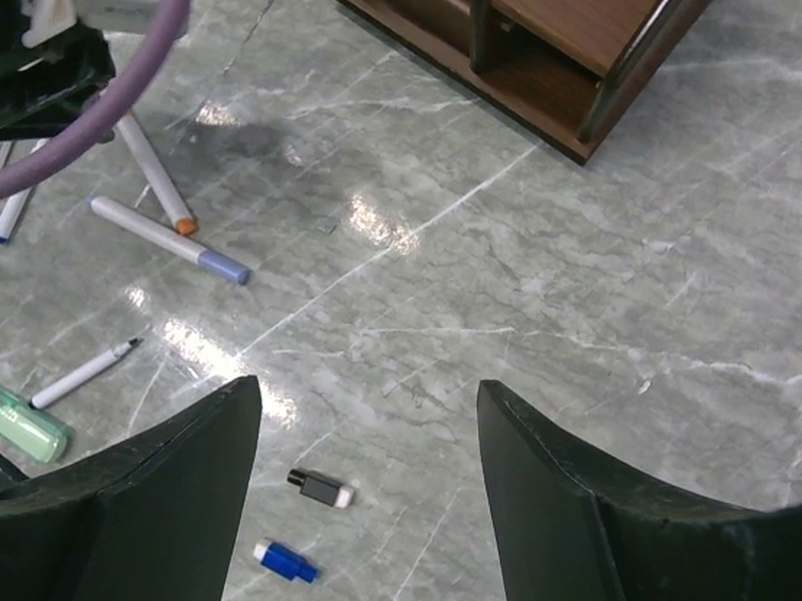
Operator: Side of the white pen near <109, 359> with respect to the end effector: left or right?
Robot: left
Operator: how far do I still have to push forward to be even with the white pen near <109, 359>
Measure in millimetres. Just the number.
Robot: 138
